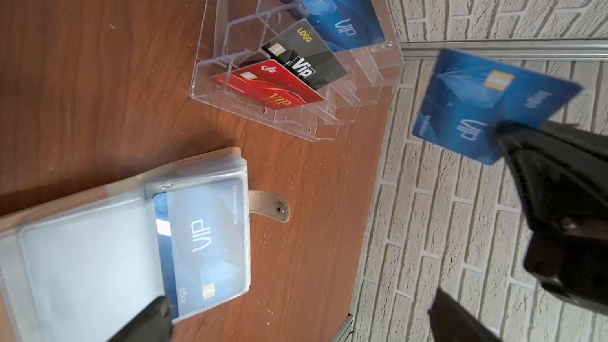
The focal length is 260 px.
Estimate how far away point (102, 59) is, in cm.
13.5
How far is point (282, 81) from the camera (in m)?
0.201
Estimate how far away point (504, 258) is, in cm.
62.0
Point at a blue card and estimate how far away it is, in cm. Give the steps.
Pixel: (475, 102)
Edge pixels: (482, 163), (509, 64)
Size in pixels = √((509 - 482)² + (163 - 64)²) = 103 px
True size ≈ 7.5 cm
Depth = focal length · true size / size in pixels = 260 · 7.5 / 103 = 18.9 cm
